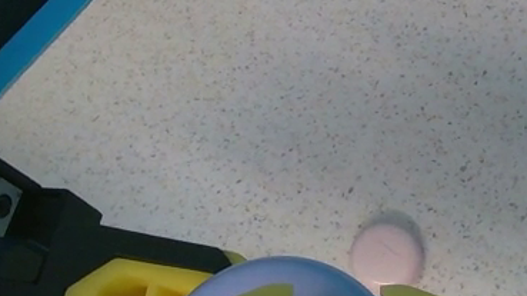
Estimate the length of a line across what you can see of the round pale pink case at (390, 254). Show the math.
True span ≈ 4.8 cm
Opposite edges: (352, 265), (421, 246)
Span in the image = √((421 - 352)² + (265 - 246)²) = 72 px
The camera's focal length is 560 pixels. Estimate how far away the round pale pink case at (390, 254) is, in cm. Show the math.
Distance from the camera = focal length · true span / span in the image = 560 · 4.8 / 72 = 37.3 cm
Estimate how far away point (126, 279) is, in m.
0.12
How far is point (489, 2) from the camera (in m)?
0.48
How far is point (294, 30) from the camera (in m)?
0.53
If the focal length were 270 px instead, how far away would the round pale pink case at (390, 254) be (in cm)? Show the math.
Distance from the camera = focal length · true span / span in the image = 270 · 4.8 / 72 = 18.0 cm
